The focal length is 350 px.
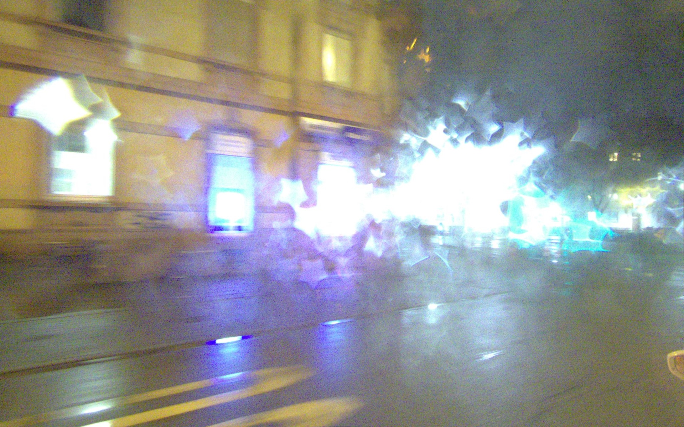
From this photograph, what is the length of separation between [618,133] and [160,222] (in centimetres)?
2131

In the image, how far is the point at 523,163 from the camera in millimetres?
55469

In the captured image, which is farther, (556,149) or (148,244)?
(556,149)

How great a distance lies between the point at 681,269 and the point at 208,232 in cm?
1505

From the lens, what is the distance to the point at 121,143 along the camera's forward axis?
8379mm

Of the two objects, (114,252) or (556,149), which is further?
(556,149)

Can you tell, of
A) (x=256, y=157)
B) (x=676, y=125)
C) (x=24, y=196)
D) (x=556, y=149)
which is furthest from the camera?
(x=556, y=149)

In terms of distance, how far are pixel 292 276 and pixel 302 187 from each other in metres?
2.89

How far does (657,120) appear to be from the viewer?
53.7ft

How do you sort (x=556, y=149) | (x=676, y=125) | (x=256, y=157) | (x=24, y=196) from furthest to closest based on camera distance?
(x=556, y=149)
(x=676, y=125)
(x=256, y=157)
(x=24, y=196)

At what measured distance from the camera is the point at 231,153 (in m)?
10.2

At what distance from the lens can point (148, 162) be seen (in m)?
8.66

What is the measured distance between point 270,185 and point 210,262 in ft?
8.73

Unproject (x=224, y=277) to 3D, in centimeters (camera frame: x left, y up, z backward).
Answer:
(314, -155, -917)

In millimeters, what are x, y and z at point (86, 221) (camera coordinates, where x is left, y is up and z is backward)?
(5917, -128, -8031)

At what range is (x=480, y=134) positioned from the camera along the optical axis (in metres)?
9.00

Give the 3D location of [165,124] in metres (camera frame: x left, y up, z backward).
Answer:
(4.52, 2.24, -8.86)

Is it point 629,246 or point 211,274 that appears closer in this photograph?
point 211,274

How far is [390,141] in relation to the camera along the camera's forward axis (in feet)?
43.3

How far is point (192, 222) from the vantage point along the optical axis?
918 centimetres

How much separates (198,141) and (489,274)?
8.24 m

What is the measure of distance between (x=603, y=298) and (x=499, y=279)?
2206 mm

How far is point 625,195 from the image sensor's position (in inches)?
667
